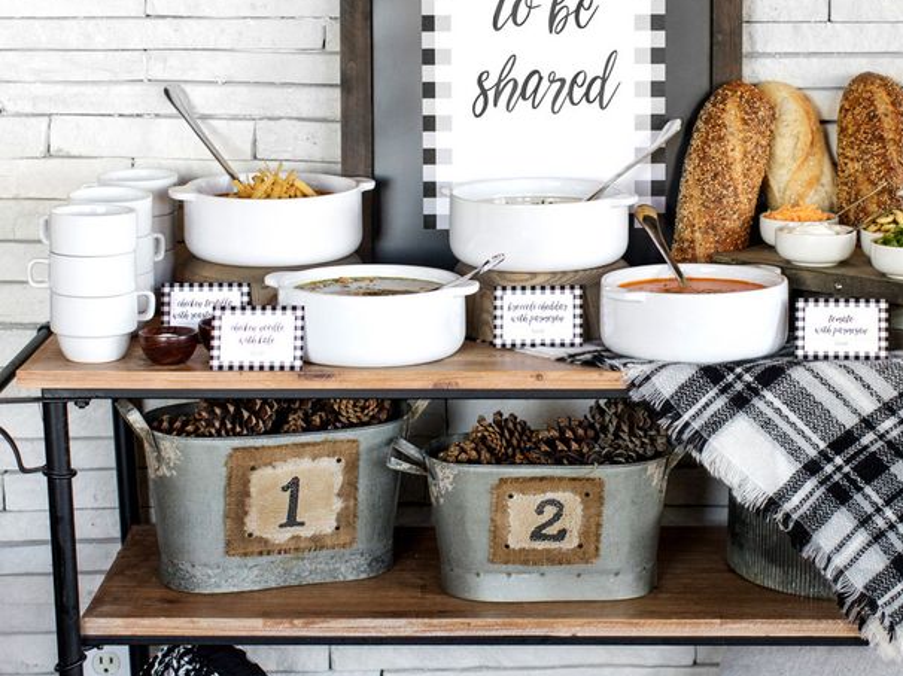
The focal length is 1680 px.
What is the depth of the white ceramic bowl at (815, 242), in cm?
224.8
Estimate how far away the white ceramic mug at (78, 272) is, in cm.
210.9
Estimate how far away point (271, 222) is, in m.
2.262
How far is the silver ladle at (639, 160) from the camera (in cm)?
232.4
